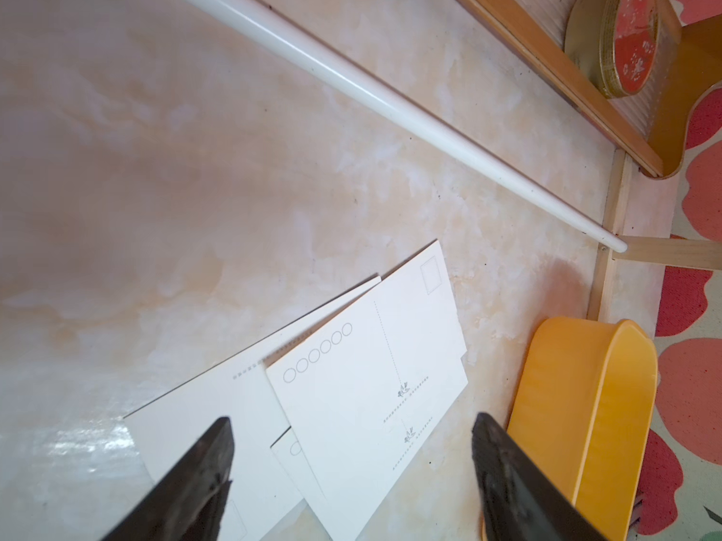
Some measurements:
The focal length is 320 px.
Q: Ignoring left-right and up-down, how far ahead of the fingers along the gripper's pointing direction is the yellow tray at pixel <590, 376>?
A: 123mm
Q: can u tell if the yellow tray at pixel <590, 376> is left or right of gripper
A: right
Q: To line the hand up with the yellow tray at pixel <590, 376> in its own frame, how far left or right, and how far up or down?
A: 192mm to the right, 113mm down
